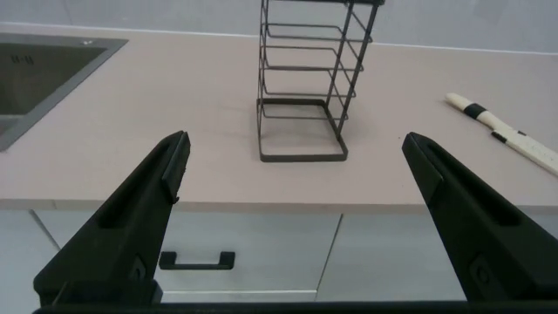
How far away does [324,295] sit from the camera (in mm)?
464

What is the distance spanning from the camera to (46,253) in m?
0.371

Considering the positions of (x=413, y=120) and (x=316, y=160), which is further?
(x=413, y=120)

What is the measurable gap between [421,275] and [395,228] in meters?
0.140

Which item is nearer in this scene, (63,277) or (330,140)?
(63,277)

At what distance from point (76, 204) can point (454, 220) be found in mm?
337

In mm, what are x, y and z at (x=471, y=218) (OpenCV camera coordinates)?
(59, 16, 87)

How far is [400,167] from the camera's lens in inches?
14.71

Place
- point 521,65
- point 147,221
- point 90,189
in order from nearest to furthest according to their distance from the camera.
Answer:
point 147,221, point 90,189, point 521,65

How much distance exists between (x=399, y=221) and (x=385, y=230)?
0.071 feet

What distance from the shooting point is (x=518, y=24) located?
785 mm

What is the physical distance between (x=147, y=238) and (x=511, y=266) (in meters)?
0.100

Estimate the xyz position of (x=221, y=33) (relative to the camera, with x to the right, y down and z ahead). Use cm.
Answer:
(-14.4, -34.0, 73.6)

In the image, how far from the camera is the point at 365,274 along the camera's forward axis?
42.8cm

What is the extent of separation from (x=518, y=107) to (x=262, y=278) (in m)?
0.566

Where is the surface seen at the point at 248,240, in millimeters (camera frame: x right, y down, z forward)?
(-37, 95, 363)

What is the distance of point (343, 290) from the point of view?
18.01 inches

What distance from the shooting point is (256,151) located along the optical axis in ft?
1.240

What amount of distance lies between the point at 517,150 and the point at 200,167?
0.458 meters

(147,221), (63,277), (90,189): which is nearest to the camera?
(63,277)

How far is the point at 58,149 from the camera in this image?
35.5 centimetres

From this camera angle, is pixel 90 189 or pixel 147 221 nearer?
pixel 147 221

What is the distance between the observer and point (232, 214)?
1.082 ft
